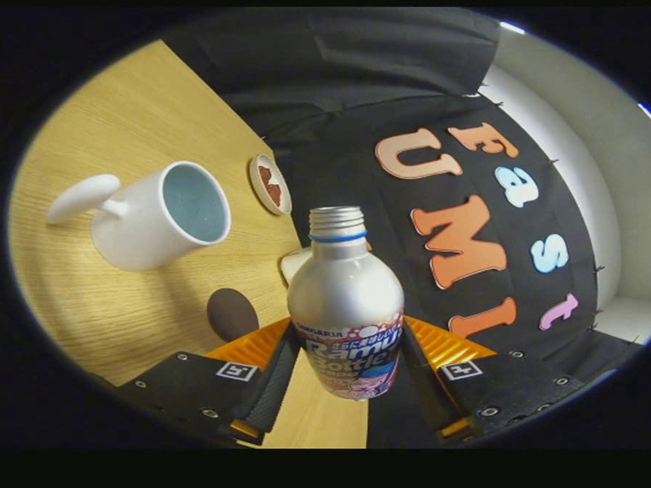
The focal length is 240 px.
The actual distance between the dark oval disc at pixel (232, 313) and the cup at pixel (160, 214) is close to 205 mm.
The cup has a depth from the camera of 92 mm.
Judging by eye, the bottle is 102 mm from the camera.
